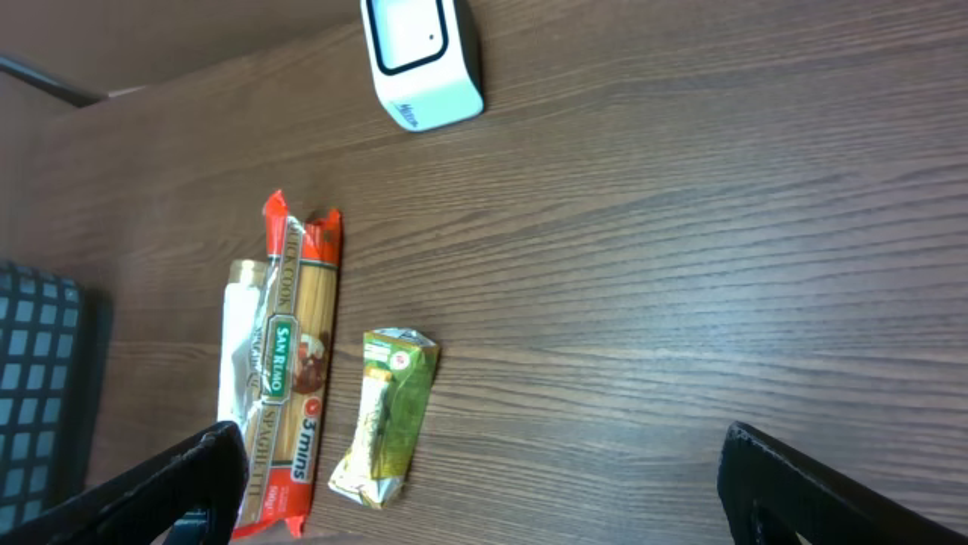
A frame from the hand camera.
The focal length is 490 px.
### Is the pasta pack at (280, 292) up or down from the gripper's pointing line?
Down.

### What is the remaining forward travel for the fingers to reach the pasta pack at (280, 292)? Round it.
About 32 cm.

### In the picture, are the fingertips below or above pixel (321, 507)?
Above.

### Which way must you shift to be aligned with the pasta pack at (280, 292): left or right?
Left.

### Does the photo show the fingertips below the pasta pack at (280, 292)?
Yes.

